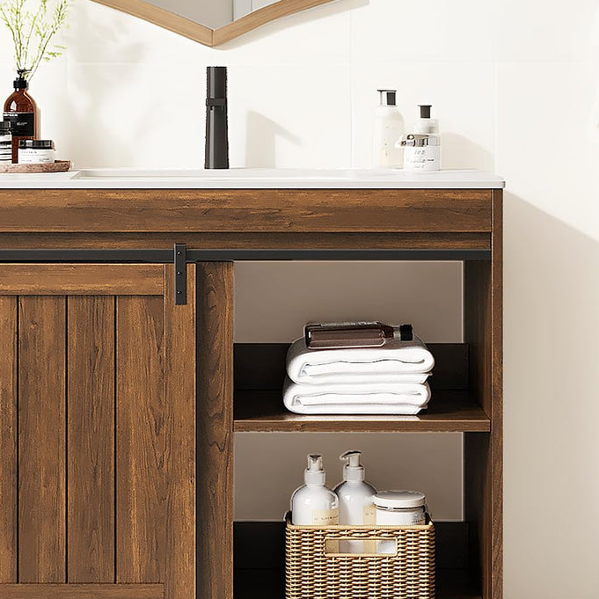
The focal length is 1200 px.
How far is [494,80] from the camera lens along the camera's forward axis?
2550mm

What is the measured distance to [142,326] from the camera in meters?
2.12

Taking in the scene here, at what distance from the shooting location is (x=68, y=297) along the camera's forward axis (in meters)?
2.11

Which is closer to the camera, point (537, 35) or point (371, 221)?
point (371, 221)

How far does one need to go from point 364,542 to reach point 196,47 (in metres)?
1.07

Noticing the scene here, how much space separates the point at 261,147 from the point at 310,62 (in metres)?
0.21

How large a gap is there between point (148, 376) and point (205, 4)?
84cm

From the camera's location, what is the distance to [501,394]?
219cm

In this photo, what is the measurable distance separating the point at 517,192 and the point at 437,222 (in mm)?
505

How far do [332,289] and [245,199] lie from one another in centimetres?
51

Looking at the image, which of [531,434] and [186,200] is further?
[531,434]

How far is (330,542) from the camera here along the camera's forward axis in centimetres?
223

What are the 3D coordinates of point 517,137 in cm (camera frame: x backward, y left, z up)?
(-256, -46, 34)

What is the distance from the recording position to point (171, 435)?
7.02ft

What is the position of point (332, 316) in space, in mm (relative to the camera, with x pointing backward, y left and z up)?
(-2570, -69, -35)

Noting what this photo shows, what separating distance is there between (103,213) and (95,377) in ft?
0.96

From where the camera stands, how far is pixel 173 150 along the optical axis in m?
2.52

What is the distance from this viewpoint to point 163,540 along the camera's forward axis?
7.06 ft

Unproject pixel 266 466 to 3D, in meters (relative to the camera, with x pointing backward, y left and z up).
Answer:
(-2.58, 0.07, -0.36)

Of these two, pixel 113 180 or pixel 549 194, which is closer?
pixel 113 180

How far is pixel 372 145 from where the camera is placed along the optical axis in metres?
2.55
